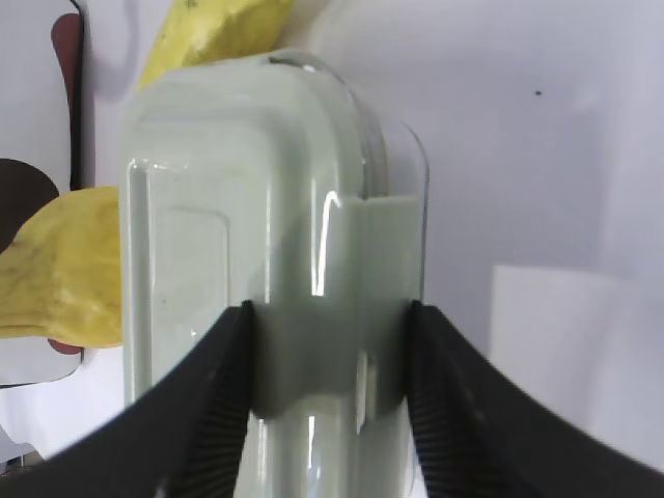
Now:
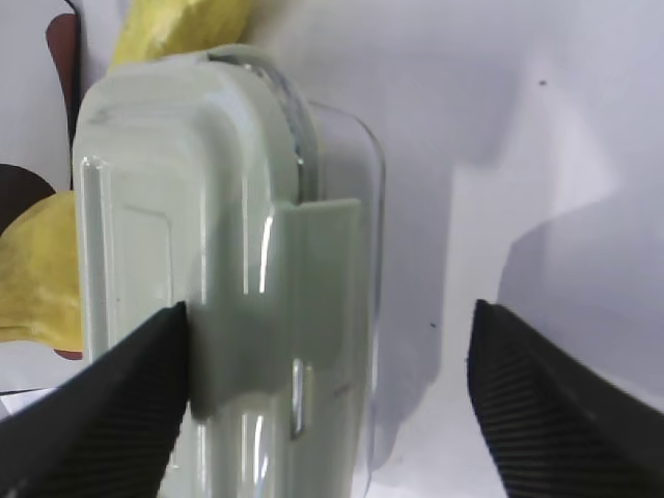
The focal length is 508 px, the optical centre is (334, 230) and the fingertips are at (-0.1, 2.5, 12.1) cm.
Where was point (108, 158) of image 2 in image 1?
[158, 160]
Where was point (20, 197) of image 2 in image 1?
[27, 195]
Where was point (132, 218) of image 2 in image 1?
[182, 218]
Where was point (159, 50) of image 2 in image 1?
[196, 57]
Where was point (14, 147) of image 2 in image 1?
[14, 143]
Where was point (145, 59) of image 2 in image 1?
[184, 65]
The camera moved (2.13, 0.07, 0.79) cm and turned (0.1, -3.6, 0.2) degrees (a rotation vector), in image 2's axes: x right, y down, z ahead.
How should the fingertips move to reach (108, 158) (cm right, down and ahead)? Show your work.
Same point in image 1: (158, 160)
Lens distortion: small
Without the rotation = (158, 160) rotated by (-0.1, 3.6, -0.2) degrees = (193, 163)
Shift in x = 193 - 108 = 85 px
Pixels from centre = 193 - 334 = -141 px
Depth = (focal length × move right - pixels from centre × move ahead) / shift = (508 × 2.13 - (-141) × 0.79) / 85 = (1082.04 - (-111.39)) / 85 = 1193.43 / 85 = 14.0 cm
Right of the camera = (x - centre x) × depth / focal length = (108 - 334) × 14.0 / 508 = -6.2 cm
Down from the camera = (y - centre y) × depth / focal length = (158 - 230) × 14.0 / 508 = -2.0 cm
Offset = (right, down, depth) - fingertips = (-6.2, -2.0, 14.0) - (-0.1, 2.5, 12.1) = (-6.1, -4.5, 1.9) cm
Between the fingers? no
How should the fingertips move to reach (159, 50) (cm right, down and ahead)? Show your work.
Same point in image 1: (196, 57)
Lens distortion: small
Without the rotation = (196, 57) rotated by (-0.1, 3.6, -0.2) degrees = (229, 61)
Shift in x = 229 - 159 = 70 px
Pixels from centre = 229 - 334 = -105 px
Depth = (focal length × move right - pixels from centre × move ahead) / shift = (508 × 2.13 - (-105) × 0.79) / 70 = (1082.04 - (-82.95)) / 70 = 1164.99 / 70 = 16.6 cm
Right of the camera = (x - centre x) × depth / focal length = (159 - 334) × 16.6 / 508 = -5.7 cm
Down from the camera = (y - centre y) × depth / focal length = (50 - 230) × 16.6 / 508 = -5.9 cm
Offset = (right, down, depth) - fingertips = (-5.7, -5.9, 16.6) - (-0.1, 2.5, 12.1) = (-5.6, -8.4, 4.5) cm
Between the fingers? no
